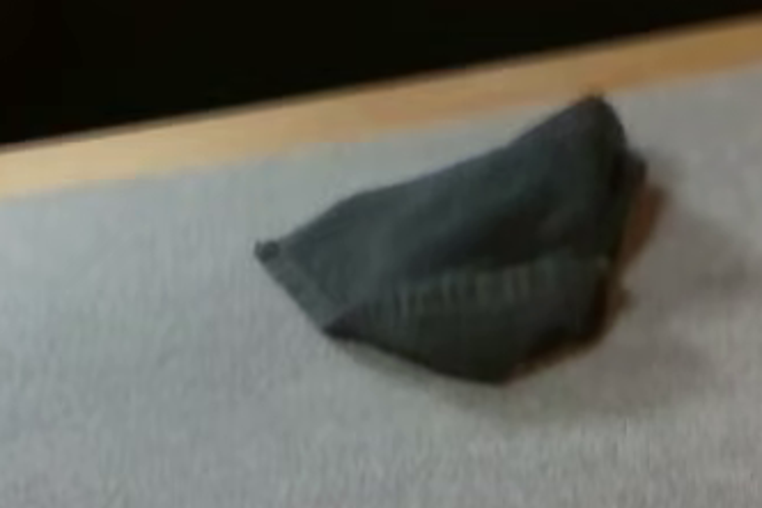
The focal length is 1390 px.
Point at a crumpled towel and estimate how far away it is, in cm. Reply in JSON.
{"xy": [471, 263], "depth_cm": 60.1}
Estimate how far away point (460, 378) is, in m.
0.584
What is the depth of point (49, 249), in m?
0.763
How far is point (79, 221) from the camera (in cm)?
77.5
